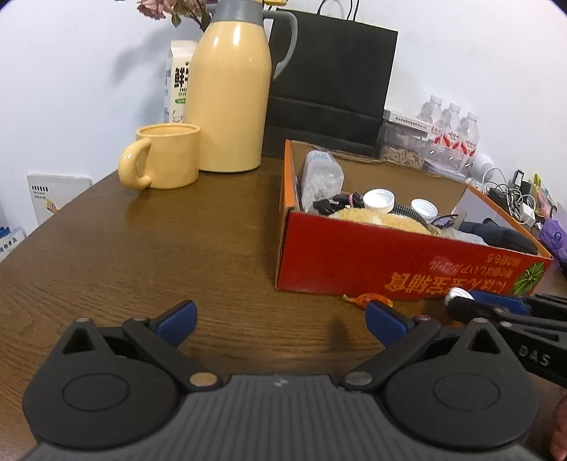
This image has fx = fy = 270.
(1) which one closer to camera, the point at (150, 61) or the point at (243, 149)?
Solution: The point at (243, 149) is nearer.
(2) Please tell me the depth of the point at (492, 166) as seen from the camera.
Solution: The camera is 0.537 meters from the point at (492, 166).
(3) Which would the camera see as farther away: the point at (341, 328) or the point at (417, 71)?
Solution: The point at (417, 71) is the farther one.
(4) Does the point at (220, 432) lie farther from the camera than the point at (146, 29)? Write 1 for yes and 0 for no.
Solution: 0
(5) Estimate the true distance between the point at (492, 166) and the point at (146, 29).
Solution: Somewhere around 1.003 meters.
